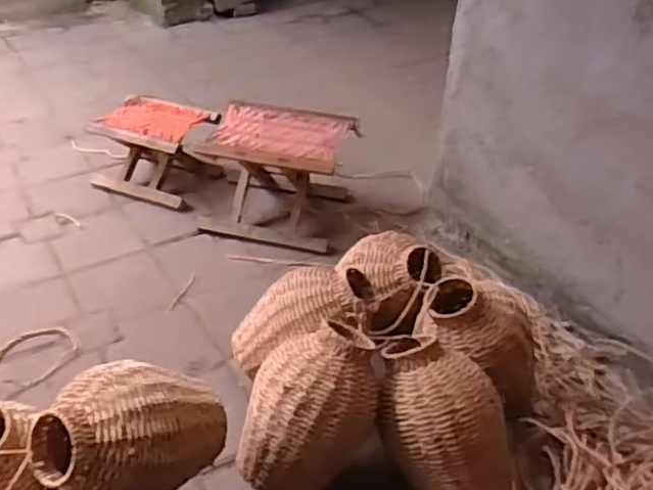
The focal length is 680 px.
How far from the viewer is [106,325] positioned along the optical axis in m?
1.357

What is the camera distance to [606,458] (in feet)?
3.503

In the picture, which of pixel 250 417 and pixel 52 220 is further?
pixel 52 220

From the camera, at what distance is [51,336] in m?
1.312

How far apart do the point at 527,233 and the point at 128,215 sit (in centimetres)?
95.1

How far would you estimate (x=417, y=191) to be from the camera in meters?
1.981

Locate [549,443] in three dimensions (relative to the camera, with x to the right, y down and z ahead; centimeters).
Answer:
(33.3, 30.2, 109.5)

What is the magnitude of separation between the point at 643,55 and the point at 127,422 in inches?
39.08

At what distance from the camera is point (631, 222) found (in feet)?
4.331

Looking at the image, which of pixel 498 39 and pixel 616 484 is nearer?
pixel 616 484

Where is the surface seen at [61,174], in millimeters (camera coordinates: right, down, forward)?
(-741, -197, 1818)

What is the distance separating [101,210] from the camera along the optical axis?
5.686ft

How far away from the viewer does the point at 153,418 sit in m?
0.783

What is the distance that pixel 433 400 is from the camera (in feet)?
3.221

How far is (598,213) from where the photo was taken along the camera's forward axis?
1363mm

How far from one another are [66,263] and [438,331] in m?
0.884

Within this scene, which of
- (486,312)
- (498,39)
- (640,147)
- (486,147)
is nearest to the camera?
(486,312)

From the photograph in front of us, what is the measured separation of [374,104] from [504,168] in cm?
76.7

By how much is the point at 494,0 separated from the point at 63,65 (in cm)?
185.2

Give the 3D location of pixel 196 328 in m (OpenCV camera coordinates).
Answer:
(-0.277, 0.174, 1.403)

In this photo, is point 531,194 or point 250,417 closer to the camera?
point 250,417

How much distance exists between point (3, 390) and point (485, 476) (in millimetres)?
830

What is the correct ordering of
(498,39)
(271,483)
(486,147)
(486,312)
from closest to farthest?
(271,483)
(486,312)
(498,39)
(486,147)
